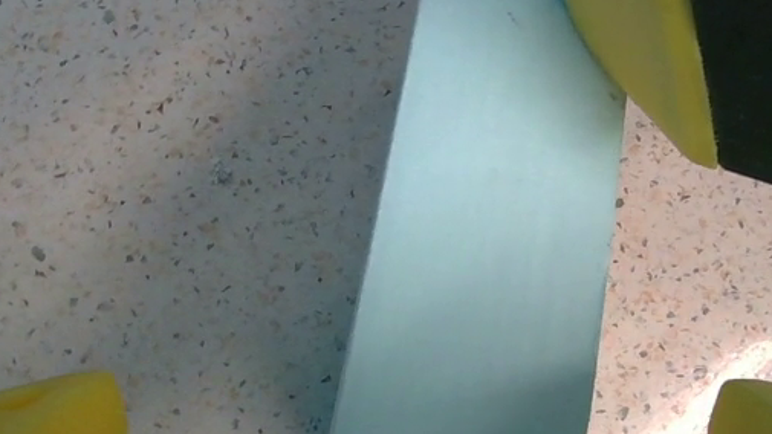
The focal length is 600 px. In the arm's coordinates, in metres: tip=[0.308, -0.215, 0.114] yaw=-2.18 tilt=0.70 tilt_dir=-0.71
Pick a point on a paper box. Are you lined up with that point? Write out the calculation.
Paper box: pixel (493, 251)
Spot straight below the gripper: (416, 407)
Gap right in the image ≈ 0.013 m
Gap up in the image ≈ 0.025 m
Image right, in the arm's axes = (cos(yaw), sin(yaw)) = (cos(-2.18), sin(-2.18)) = (-0.572, -0.820)
Image up, in the arm's axes = (-sin(yaw), cos(yaw)) = (0.820, -0.572)
Move = gap right × image right + gap up × image up = 0.013 × (-0.572, -0.820) + 0.025 × (0.820, -0.572) = (0.013, -0.025) m
New position = tip + move = (0.308, -0.215) + (0.013, -0.025) = (0.321, -0.240) m
Length of the move = √(0.013² + (-0.025)²) = 0.028 m
Lined up (within 0.02 m)? 0.028 ≥ 0.02, so no
